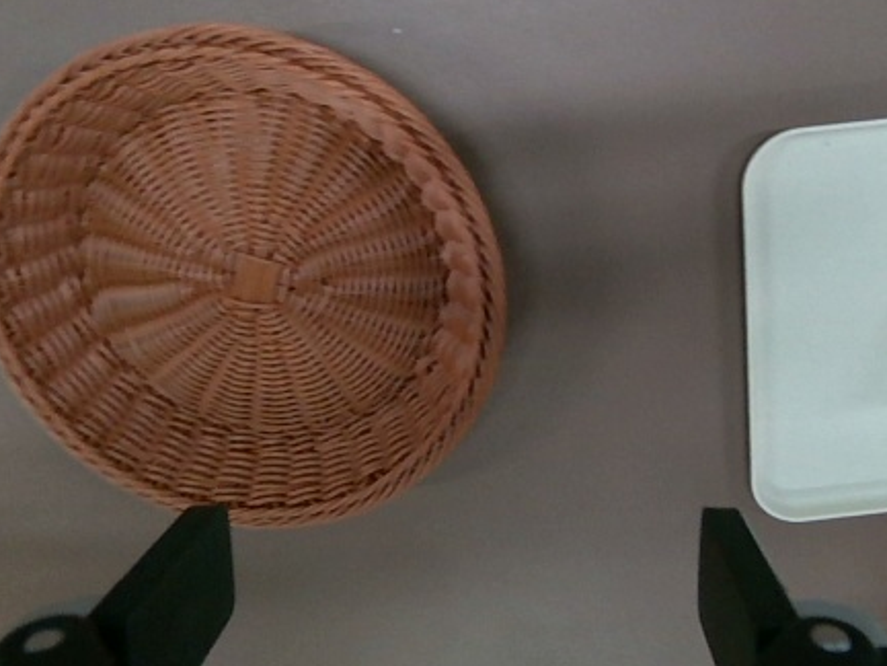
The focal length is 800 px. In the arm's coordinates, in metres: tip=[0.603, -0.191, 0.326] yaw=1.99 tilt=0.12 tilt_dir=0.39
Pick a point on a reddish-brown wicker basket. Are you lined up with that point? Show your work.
Reddish-brown wicker basket: at (241, 264)
Where the gripper would land: (508, 199)
Gap right in the image ~ -0.160 m
Gap up in the image ~ -0.034 m
Image right, in the arm's axes = (cos(yaw), sin(yaw)) = (cos(1.99), sin(1.99)) = (-0.407, 0.913)
Image up, in the arm's axes = (-sin(yaw), cos(yaw)) = (-0.913, -0.407)
Move = gap right * image right + gap up * image up = -0.160 * (-0.407, 0.913) + (-0.034) * (-0.913, -0.407) = (0.096, -0.132) m
Goal = tip + move = (0.603, -0.191) + (0.096, -0.132) = (0.699, -0.323) m
Length of the move = sqrt(0.096**2 + (-0.132)**2) = 0.163 m
Lined up (within 0.02 m)? 0.163 >= 0.02, so no
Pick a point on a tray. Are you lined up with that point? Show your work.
Tray: at (865, 212)
Where the gripper would land: (508, 199)
Gap right in the image ~ 0.215 m
Gap up in the image ~ -0.011 m
Image right, in the arm's axes = (cos(yaw), sin(yaw)) = (cos(1.99), sin(1.99)) = (-0.407, 0.913)
Image up, in the arm's axes = (-sin(yaw), cos(yaw)) = (-0.913, -0.407)
Move = gap right * image right + gap up * image up = 0.215 * (-0.407, 0.913) + (-0.011) * (-0.913, -0.407) = (-0.077, 0.201) m
Goal = tip + move = (0.603, -0.191) + (-0.077, 0.201) = (0.526, 0.010) m
Length of the move = sqrt((-0.077)**2 + 0.201**2) = 0.215 m
Lined up (within 0.02 m)? 0.215 >= 0.02, so no
